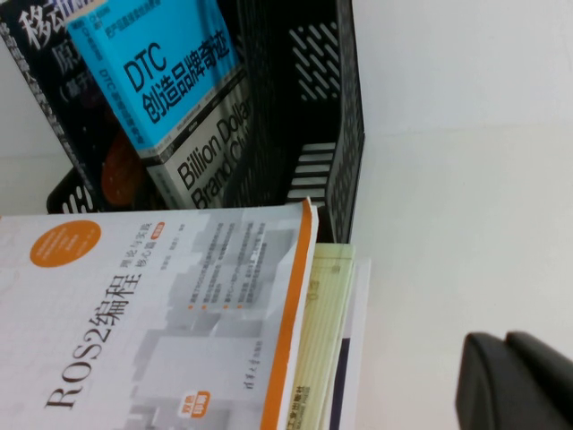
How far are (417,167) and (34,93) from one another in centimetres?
36.2

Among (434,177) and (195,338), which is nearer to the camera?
(195,338)

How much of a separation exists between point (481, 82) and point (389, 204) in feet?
0.561

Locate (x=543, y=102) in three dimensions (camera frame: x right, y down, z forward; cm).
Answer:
(27.1, -13.0, 57.3)

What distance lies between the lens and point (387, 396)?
0.375m

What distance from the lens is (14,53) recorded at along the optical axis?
404 mm

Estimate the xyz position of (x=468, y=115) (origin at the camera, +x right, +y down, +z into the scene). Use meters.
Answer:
(0.201, -0.122, 0.597)

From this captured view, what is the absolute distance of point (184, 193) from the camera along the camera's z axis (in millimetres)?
455

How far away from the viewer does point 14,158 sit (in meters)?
0.718

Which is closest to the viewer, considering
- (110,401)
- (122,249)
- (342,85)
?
(110,401)

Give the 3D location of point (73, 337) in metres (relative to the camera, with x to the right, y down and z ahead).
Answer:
(-0.121, 0.063, 0.314)

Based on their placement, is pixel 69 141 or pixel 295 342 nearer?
pixel 295 342

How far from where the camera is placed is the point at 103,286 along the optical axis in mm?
343

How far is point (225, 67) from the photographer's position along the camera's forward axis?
52.0 cm

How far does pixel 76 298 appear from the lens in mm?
338

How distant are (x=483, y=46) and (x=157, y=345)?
1.448 feet

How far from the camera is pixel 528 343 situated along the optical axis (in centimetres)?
10.8

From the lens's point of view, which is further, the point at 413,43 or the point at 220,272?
the point at 413,43

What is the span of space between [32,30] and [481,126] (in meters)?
0.449

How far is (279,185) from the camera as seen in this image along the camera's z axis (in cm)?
55.8

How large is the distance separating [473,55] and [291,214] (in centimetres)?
31.2

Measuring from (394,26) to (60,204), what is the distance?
0.363 metres

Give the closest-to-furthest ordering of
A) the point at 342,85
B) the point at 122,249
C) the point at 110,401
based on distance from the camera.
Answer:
1. the point at 110,401
2. the point at 122,249
3. the point at 342,85
